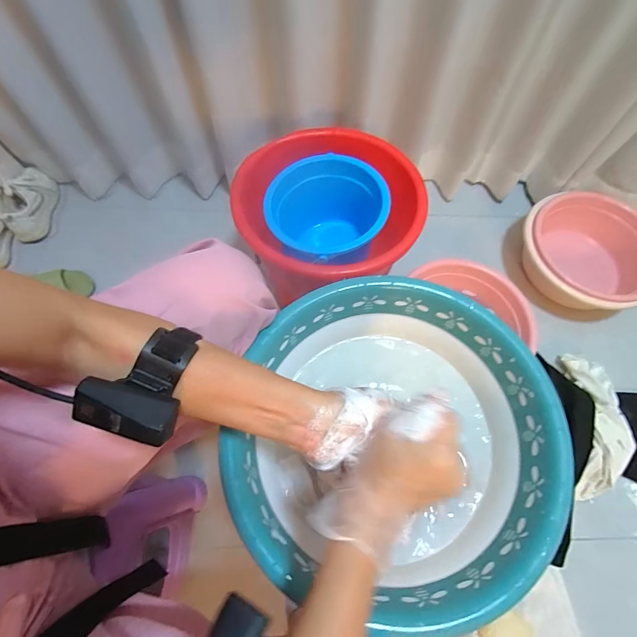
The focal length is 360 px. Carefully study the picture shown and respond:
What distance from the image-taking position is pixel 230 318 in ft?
1.201

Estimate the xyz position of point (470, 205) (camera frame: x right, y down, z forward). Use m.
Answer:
(0.438, -0.322, 1.012)

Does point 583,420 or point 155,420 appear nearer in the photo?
point 155,420

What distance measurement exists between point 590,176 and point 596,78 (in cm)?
22.2

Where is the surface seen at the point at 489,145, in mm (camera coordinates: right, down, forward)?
(440, -442, 912)

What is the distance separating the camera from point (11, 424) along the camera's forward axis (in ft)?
1.080

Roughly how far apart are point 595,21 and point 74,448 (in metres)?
1.086

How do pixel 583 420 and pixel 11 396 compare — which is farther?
pixel 583 420

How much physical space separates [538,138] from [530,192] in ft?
0.529

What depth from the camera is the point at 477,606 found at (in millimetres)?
313

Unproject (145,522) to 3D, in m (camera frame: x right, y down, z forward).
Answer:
(-0.247, 0.294, 0.516)

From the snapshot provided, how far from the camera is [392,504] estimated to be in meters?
0.255

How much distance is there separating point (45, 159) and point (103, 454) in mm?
920

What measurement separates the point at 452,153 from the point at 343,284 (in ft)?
2.323

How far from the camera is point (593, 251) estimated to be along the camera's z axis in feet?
2.926

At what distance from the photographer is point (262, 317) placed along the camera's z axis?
15.36 inches

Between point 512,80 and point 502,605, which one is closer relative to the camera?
point 502,605

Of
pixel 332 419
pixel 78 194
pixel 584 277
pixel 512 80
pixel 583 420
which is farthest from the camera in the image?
pixel 78 194

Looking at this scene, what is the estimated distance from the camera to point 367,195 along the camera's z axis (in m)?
0.686

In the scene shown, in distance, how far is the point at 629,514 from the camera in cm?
69.5

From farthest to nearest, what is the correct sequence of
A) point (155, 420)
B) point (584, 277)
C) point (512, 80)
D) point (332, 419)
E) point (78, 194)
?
point (78, 194) → point (584, 277) → point (512, 80) → point (332, 419) → point (155, 420)

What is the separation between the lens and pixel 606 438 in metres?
0.669

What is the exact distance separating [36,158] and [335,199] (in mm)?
793
